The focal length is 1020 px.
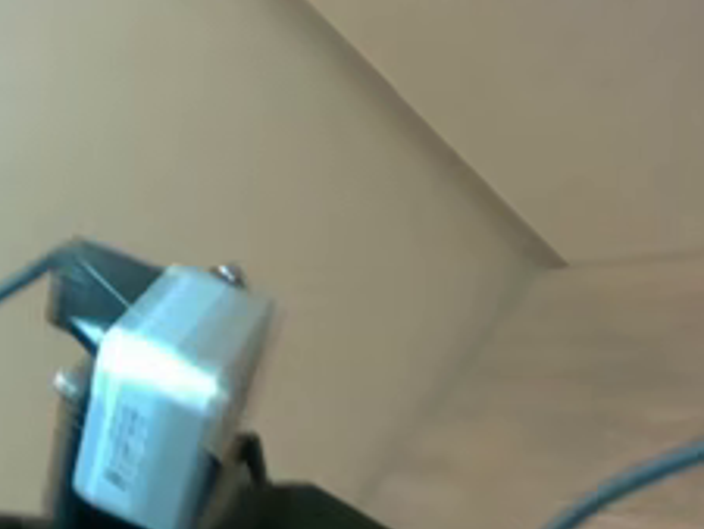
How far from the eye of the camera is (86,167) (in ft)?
3.382

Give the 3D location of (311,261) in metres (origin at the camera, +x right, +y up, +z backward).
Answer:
(-0.048, 0.002, -1.118)

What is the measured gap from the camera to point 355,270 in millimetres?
1135

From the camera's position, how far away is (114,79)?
3.469 feet

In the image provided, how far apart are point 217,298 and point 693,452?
0.602 m

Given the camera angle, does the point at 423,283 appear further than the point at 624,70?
Yes

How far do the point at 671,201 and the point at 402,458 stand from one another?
0.382 m

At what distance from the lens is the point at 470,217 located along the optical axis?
3.938 feet

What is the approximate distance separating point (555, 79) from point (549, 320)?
29.6 cm

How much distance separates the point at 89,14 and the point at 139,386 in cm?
95.0

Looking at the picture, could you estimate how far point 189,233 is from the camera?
1067 millimetres

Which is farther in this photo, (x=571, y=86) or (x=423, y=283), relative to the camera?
(x=423, y=283)

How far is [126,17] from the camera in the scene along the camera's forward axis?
107.3 cm

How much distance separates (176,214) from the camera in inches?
41.83

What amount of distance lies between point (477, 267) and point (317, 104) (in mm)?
258

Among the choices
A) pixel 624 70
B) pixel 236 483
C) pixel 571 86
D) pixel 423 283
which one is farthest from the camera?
pixel 423 283

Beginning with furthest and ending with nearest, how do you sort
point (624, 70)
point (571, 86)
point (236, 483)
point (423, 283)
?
point (423, 283) > point (571, 86) > point (624, 70) > point (236, 483)

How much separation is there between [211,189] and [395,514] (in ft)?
1.271

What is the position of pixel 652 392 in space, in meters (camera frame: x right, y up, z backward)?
(0.236, -0.105, -0.855)

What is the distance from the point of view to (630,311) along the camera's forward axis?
0.982 m

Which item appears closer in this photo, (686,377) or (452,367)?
(686,377)

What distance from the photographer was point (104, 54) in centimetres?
105.7

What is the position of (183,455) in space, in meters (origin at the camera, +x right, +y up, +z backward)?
(-0.032, -0.036, -0.187)
